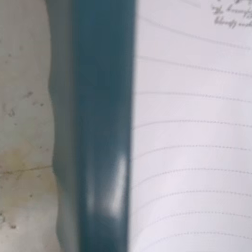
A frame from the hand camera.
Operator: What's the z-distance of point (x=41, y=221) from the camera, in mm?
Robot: 118 millimetres
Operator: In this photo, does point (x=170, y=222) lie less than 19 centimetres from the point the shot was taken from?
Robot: yep
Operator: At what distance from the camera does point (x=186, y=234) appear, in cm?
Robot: 13.3 centimetres
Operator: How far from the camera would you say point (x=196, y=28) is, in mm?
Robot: 111 millimetres
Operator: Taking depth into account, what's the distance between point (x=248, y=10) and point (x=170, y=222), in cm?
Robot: 8.0 centimetres
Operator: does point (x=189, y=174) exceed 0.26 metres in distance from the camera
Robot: nope
